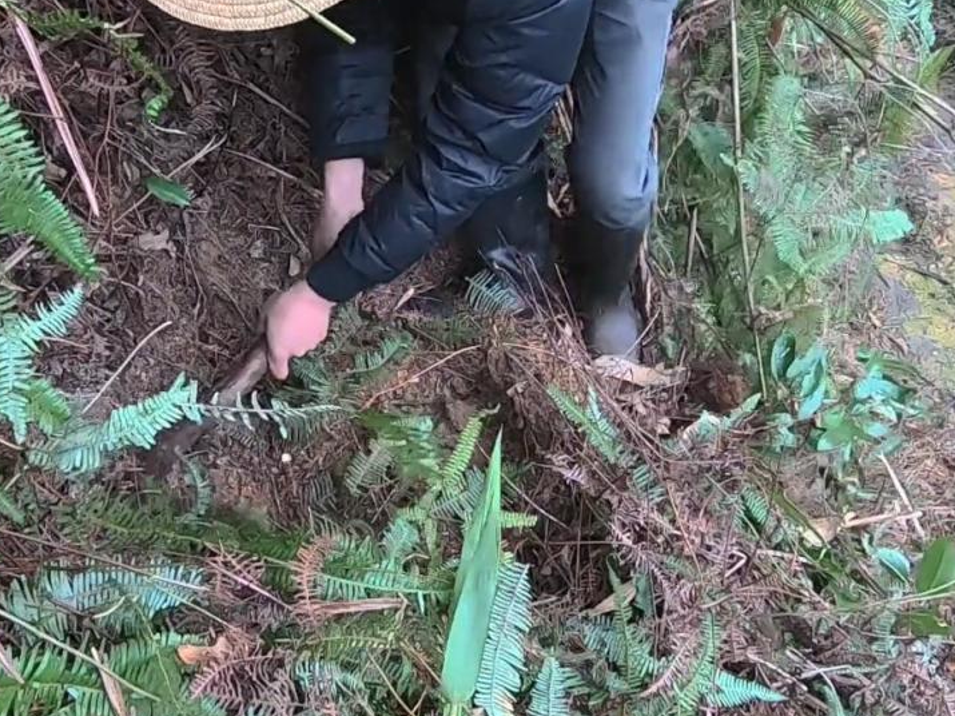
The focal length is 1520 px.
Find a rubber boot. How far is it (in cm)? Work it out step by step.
Pixel: (605, 286)
Edges: (596, 222), (615, 355)
Apparent size = sqrt((615 - 596)**2 + (355 - 222)**2) = 134 px
Actual size ~ 20.4 cm
Distance from the camera = focal length * actual size / apparent size = 1520 * 20.4 / 134 = 231.4 cm
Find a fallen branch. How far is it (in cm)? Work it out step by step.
Pixel: (58, 114)
Edges: (18, 18), (98, 215)
Apparent size = sqrt((98 - 18)**2 + (215 - 18)**2) = 213 px
Actual size ~ 24.9 cm
Distance from the camera = focal length * actual size / apparent size = 1520 * 24.9 / 213 = 177.7 cm
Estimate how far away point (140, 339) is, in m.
1.932
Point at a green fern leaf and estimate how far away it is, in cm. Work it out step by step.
Pixel: (123, 430)
Edges: (40, 464), (197, 396)
Apparent size = sqrt((197 - 40)**2 + (464 - 396)**2) = 171 px
Actual size ~ 18.4 cm
Distance from the camera = focal length * actual size / apparent size = 1520 * 18.4 / 171 = 163.6 cm
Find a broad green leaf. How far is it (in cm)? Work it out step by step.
Pixel: (473, 589)
Edges: (454, 704), (500, 434)
Apparent size = sqrt((500 - 454)**2 + (704 - 434)**2) = 274 px
Actual size ~ 29.8 cm
Distance from the camera = focal length * actual size / apparent size = 1520 * 29.8 / 274 = 165.3 cm
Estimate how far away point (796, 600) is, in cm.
193.3
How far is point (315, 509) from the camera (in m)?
1.975
